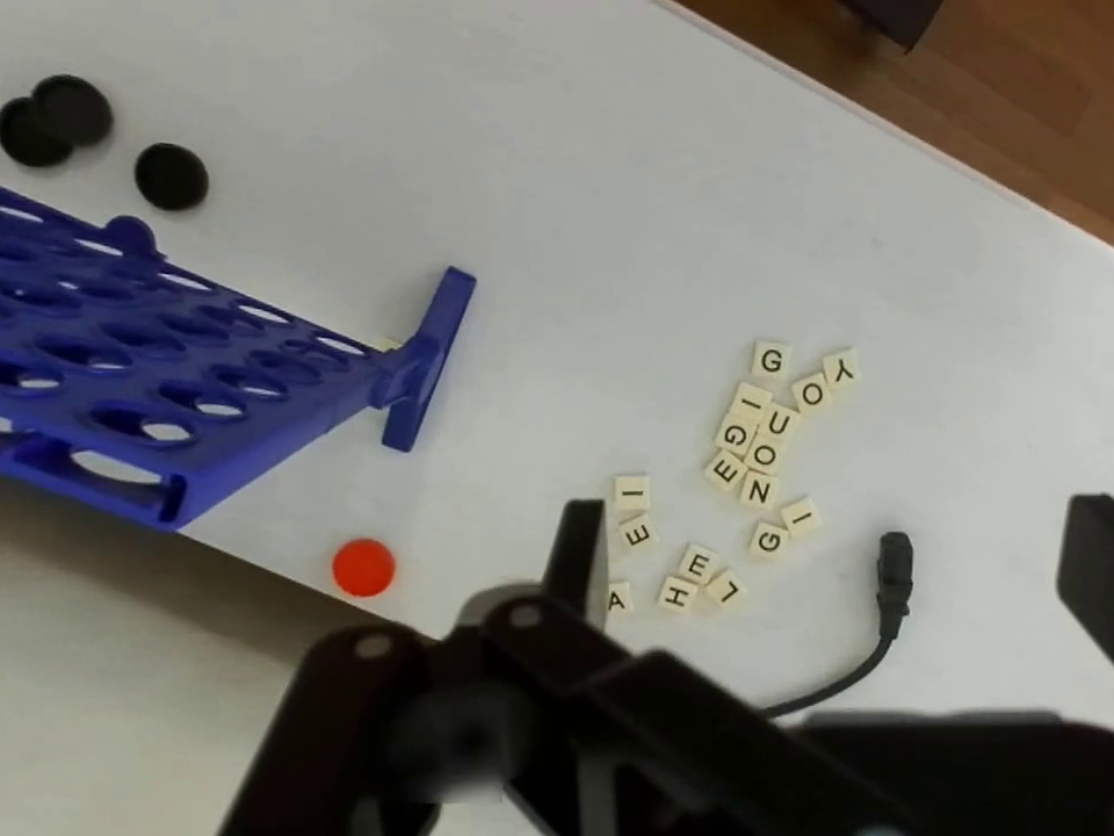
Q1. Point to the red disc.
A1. column 363, row 569

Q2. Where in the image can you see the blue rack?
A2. column 268, row 422

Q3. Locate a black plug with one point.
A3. column 895, row 578

